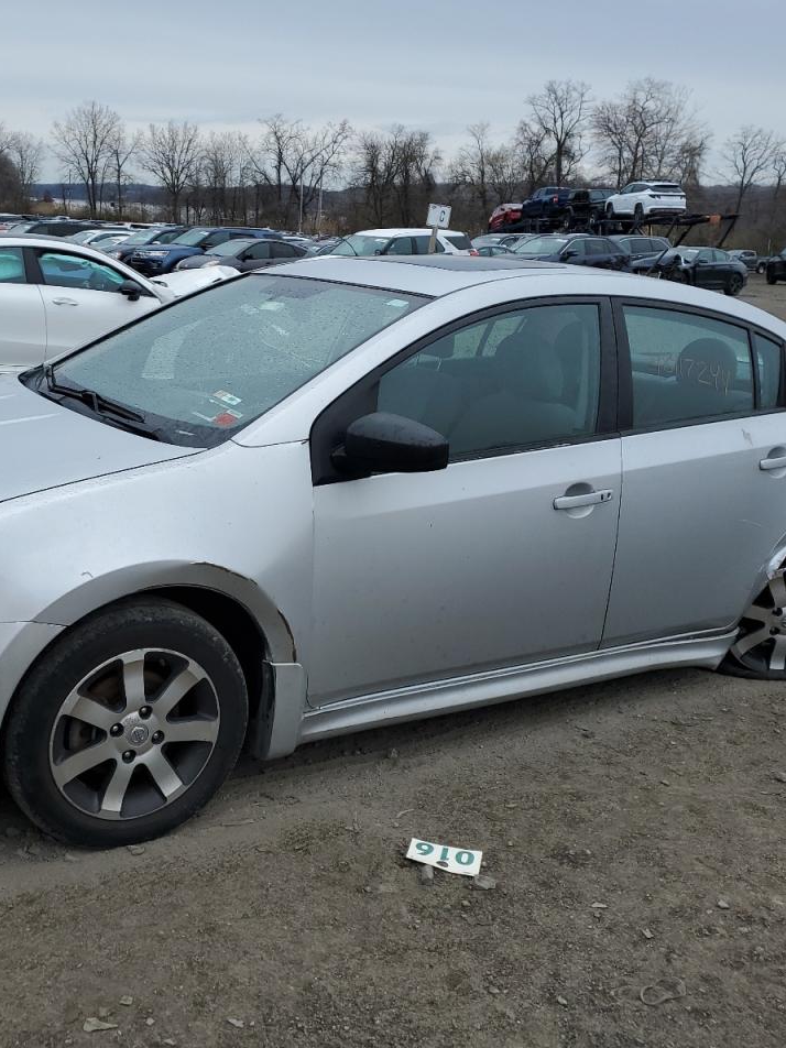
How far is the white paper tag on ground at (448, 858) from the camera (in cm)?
321.1
